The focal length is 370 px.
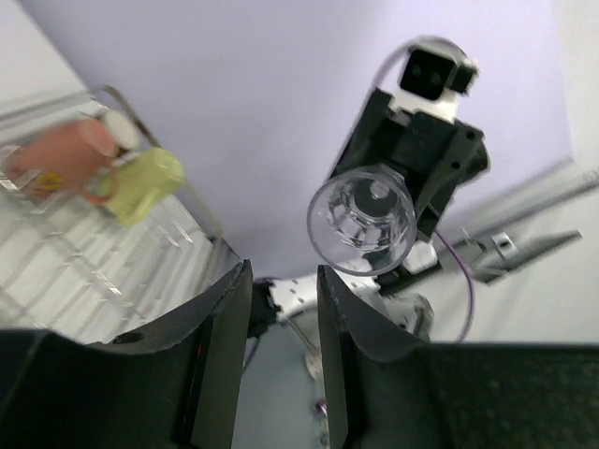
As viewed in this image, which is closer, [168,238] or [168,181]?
[168,181]

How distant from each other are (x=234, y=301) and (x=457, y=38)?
0.81 metres

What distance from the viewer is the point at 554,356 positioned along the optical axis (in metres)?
0.03

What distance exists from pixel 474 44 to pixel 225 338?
84.2cm

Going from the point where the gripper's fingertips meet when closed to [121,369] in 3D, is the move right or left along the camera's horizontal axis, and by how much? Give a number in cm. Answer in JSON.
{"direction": "left", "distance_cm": 1.6}

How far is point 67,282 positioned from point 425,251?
0.52 m

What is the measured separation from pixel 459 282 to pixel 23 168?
3.539ft

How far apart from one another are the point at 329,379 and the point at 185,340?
0.04m

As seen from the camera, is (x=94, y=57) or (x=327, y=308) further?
(x=94, y=57)

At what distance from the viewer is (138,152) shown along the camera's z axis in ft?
1.86

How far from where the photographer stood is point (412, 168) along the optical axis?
311mm

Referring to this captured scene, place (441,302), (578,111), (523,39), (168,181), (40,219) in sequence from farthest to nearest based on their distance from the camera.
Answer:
(441,302), (578,111), (523,39), (168,181), (40,219)

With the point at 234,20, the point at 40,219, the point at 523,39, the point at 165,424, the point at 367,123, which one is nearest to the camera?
the point at 165,424

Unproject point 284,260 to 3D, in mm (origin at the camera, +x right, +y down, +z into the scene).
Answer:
(-37, 89, 970)

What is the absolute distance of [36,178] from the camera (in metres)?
0.43

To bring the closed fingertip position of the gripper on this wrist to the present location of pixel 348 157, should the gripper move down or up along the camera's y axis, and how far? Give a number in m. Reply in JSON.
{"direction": "up", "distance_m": 0.070}

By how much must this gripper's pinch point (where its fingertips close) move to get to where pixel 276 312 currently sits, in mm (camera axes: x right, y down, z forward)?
(-31, 129, 476)

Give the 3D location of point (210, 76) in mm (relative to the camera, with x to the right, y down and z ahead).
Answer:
(-176, -301, 728)

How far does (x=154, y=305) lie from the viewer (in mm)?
597

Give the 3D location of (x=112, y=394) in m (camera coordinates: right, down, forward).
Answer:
(-0.025, 0.022, 0.049)

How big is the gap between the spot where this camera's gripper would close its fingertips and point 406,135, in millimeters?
213

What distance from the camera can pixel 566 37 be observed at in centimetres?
74.7

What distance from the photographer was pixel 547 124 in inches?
33.07

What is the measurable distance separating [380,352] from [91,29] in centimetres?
83.3

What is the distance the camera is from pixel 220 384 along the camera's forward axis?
0.10 meters

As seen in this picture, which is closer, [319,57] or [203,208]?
[319,57]

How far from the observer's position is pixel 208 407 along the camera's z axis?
0.08 meters
